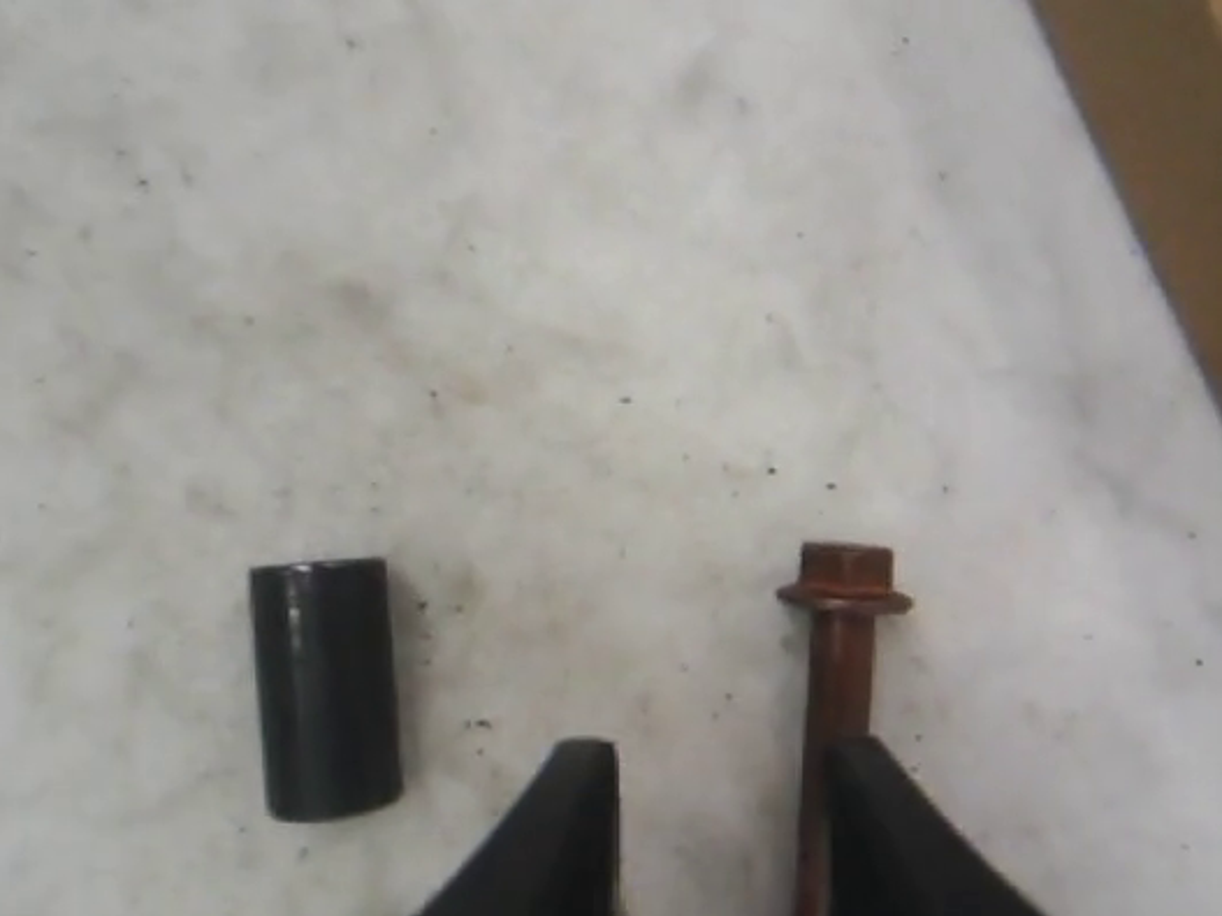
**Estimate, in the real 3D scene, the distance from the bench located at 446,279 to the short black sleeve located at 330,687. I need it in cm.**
About 6.1 centimetres

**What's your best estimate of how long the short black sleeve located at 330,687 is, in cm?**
About 3.4 centimetres

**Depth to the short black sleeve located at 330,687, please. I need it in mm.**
About 150 millimetres

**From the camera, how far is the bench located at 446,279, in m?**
About 0.168 metres

